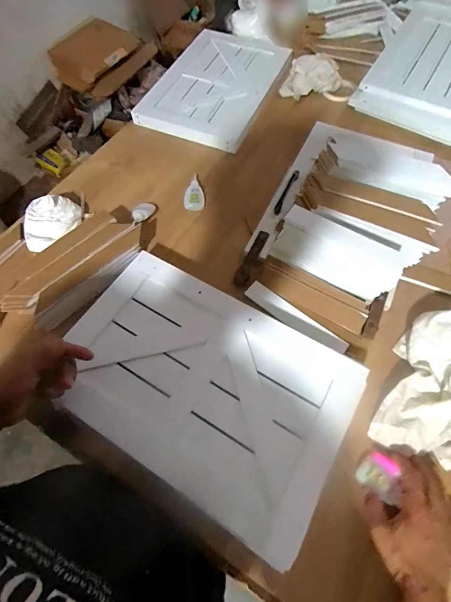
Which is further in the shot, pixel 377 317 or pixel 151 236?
pixel 151 236

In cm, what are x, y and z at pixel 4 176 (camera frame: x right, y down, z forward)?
(-118.3, -66.5, 176.9)

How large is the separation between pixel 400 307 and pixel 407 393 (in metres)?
0.164

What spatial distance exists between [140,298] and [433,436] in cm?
47.7

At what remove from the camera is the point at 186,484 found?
1.414 ft

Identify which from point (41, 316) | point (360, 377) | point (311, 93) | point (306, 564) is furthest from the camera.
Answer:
point (311, 93)

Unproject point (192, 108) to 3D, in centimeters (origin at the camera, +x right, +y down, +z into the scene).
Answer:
(-7.8, -45.1, 77.7)

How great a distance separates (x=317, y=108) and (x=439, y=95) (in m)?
0.271

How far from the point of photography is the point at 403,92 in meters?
0.767

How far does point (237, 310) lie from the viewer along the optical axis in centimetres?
52.5

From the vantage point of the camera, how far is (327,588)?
39.0cm

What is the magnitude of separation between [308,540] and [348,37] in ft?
3.938

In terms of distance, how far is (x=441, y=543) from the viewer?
14.72 inches

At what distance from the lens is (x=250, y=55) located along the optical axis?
35.09 inches

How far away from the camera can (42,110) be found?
1.490m

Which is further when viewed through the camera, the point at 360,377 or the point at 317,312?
the point at 317,312

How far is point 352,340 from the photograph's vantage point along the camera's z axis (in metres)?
0.546

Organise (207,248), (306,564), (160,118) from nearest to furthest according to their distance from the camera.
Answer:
(306,564)
(207,248)
(160,118)

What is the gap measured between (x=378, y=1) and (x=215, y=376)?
1.227 meters

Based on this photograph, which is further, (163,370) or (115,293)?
(115,293)

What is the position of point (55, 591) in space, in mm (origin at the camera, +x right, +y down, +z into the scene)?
(-113, 193, 220)

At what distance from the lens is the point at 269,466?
431 millimetres

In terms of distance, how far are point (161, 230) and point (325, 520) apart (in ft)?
1.822
